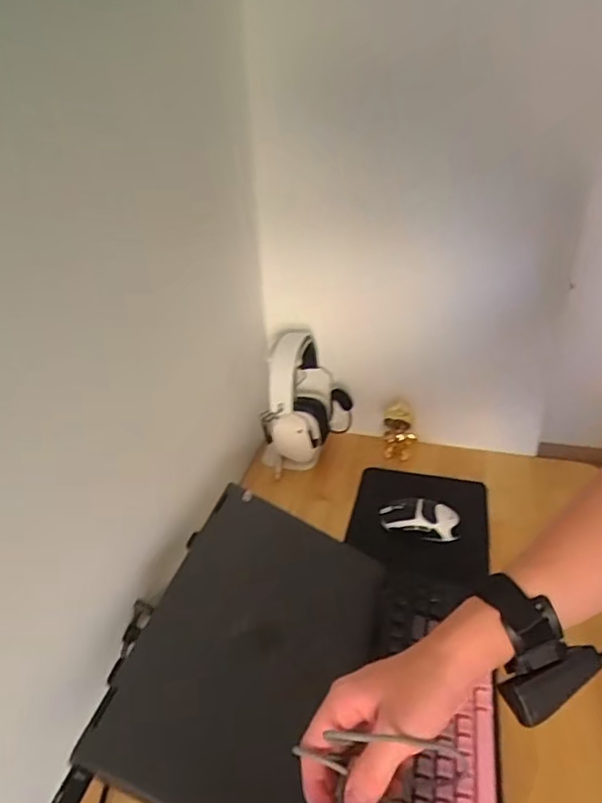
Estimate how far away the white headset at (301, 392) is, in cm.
101.8
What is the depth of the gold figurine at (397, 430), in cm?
104.7
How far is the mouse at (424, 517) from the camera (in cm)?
88.0
